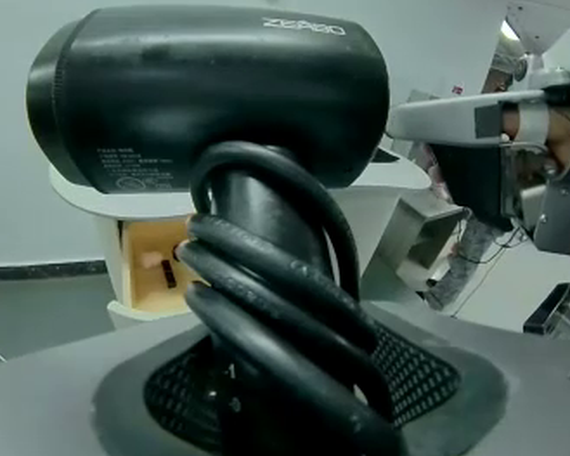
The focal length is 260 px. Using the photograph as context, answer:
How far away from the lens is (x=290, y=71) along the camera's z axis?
84mm

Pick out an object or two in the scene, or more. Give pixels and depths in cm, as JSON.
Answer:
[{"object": "open wooden drawer", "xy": [155, 260], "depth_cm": 63.0}, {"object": "black hair dryer", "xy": [207, 97], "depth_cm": 8.2}]

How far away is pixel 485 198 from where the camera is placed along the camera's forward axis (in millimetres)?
175

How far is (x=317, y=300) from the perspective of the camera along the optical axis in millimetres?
82

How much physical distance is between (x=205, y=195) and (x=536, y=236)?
203 millimetres

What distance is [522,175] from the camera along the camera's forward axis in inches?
5.85

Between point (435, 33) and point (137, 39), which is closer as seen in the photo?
point (137, 39)

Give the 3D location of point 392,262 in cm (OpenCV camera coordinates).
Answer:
(72.2, 24.9, 170.3)

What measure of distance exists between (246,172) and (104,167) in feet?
0.202

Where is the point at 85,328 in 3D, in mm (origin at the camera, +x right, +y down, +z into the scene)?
(-850, 459, 976)

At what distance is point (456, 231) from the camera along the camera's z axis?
1.881 m

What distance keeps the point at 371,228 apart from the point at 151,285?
0.783m

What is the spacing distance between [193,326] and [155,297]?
0.573 m

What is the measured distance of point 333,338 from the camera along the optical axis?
0.082 meters

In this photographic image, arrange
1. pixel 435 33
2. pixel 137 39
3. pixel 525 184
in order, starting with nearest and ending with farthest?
pixel 137 39
pixel 525 184
pixel 435 33

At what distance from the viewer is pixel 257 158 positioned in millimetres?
87

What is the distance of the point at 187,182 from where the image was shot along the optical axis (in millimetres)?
105

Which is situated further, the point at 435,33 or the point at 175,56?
the point at 435,33
